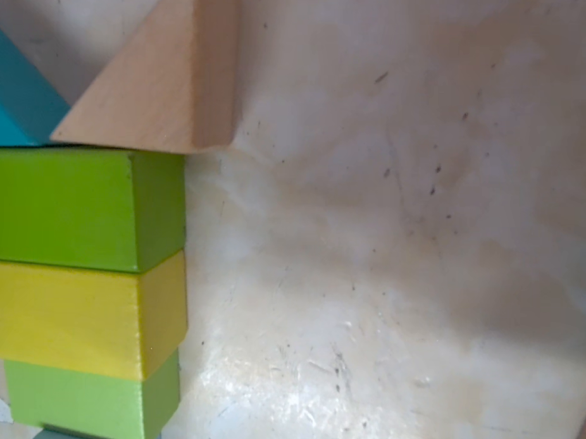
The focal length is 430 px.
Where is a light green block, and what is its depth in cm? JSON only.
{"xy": [119, 411], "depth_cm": 12.9}
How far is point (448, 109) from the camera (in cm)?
11.1
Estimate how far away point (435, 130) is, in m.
0.11
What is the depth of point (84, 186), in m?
0.11
